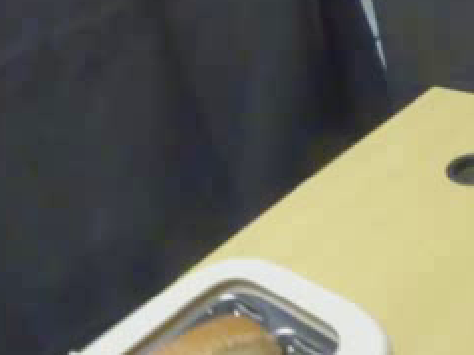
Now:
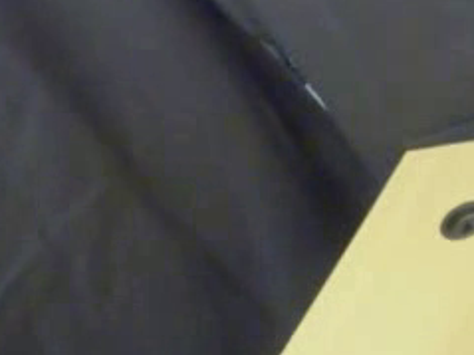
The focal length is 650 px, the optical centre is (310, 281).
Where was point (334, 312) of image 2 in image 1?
[303, 213]
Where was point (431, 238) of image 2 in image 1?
[434, 174]
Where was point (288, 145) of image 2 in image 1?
[318, 34]
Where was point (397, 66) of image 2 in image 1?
[468, 2]
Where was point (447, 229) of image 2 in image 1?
[454, 170]
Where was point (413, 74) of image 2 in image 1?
out of view
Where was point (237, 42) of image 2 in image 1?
out of view
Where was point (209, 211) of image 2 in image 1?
[214, 75]
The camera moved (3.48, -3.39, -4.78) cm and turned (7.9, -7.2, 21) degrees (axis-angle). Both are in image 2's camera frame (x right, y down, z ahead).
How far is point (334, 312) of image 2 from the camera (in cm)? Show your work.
In image 1: (303, 213)
Lens distortion: too large to triangulate
Depth by eye ≈ 68.1 cm
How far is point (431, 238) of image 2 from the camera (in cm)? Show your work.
In image 1: (434, 174)
Lens distortion: too large to triangulate
Depth by eye ≈ 67.0 cm
